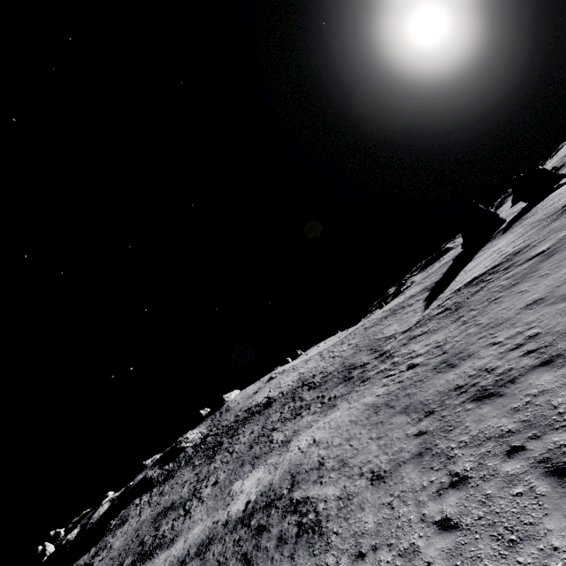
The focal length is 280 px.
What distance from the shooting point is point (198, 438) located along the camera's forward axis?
2098 inches

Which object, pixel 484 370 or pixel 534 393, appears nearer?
pixel 534 393

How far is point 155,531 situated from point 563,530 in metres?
33.9

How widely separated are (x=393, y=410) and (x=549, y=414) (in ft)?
24.9

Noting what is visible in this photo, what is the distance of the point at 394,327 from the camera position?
1302 inches

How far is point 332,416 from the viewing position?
19.7 metres

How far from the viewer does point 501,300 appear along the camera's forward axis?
14.8 m

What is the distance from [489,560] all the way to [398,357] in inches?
658

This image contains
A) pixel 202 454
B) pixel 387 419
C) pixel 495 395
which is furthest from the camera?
pixel 202 454

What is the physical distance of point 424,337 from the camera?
1962 centimetres

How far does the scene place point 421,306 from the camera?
108 feet

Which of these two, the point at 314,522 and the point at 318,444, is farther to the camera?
the point at 318,444

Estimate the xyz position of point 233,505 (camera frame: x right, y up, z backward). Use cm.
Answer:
(-312, -1415, -1800)

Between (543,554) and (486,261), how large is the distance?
29474mm

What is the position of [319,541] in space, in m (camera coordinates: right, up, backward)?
(1.05, -7.41, -8.11)

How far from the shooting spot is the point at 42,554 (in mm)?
51375

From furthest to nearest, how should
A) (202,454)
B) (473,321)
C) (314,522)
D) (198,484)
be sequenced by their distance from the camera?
(202,454)
(198,484)
(473,321)
(314,522)

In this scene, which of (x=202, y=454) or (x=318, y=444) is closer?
(x=318, y=444)

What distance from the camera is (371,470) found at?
9.45 m

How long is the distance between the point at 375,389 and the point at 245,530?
9.92m

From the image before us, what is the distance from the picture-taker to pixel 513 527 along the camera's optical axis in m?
4.31

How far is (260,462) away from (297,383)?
1901 centimetres

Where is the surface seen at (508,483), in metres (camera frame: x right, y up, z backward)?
(4.03, -3.57, -5.05)
